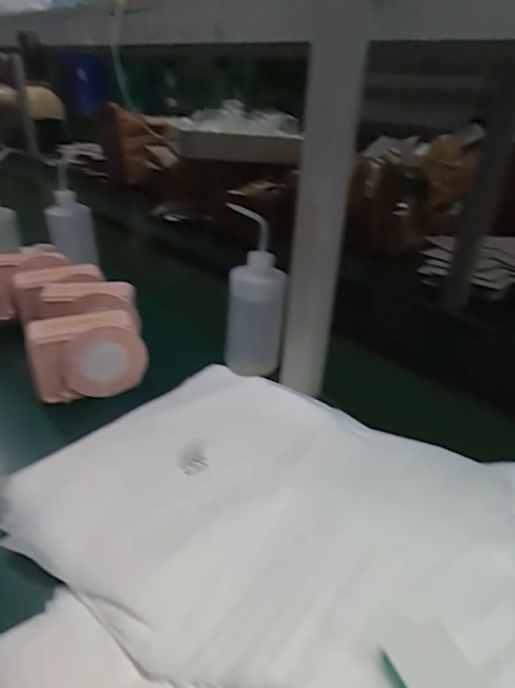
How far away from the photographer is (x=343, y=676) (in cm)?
28.1

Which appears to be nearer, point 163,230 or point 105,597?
point 105,597

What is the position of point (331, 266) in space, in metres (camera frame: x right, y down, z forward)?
(0.084, -0.088, 0.532)

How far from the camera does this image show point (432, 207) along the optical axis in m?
1.750

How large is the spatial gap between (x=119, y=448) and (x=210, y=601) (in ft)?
0.687

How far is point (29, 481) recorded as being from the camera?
47.0 centimetres

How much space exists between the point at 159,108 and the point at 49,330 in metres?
1.369

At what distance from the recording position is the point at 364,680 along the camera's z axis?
27.8cm

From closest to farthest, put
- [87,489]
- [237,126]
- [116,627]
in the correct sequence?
[116,627], [87,489], [237,126]

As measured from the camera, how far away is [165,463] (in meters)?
0.491

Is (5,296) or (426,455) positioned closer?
(426,455)

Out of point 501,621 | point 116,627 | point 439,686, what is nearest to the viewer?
point 439,686

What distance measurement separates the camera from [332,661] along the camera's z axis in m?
0.289

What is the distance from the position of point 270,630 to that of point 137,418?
0.309 meters

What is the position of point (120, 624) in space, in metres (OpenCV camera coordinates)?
(-0.100, 0.204, 0.343)

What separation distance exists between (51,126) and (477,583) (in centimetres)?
223.6

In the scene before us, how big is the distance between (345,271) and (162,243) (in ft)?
1.603

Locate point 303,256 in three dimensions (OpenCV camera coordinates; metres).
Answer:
(0.050, -0.096, 0.517)

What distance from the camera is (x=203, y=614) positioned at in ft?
1.116

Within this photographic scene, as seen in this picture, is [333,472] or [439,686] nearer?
[439,686]

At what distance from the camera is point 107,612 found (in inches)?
13.89

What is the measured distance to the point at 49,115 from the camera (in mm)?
1944

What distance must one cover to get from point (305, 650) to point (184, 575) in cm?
11.6
